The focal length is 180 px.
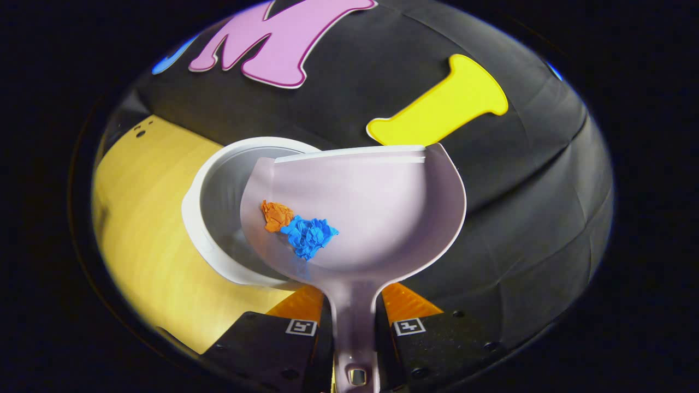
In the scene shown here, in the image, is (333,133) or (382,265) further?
(333,133)

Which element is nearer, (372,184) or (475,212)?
(372,184)

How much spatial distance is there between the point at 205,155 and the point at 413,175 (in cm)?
54.9

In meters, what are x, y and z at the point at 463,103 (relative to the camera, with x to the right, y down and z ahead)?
(0.205, -0.201, 0.219)

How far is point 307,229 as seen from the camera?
0.503 ft

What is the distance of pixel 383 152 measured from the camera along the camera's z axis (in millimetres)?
175

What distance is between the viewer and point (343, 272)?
0.445 feet

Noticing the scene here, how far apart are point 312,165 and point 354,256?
0.114 meters

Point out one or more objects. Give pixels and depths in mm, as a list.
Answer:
- pale lilac plastic dustpan (377, 202): 165 mm

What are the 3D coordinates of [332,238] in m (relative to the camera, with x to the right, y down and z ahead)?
(-0.017, 0.041, 0.161)

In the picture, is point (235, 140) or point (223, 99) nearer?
point (223, 99)

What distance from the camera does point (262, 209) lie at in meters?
0.158

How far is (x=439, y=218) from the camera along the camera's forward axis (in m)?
0.141

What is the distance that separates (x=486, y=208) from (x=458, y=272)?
0.249 meters

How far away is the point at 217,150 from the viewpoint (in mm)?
398

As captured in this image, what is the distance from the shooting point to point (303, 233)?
0.502ft

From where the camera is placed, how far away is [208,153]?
0.378 m

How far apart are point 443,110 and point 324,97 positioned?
22.0cm
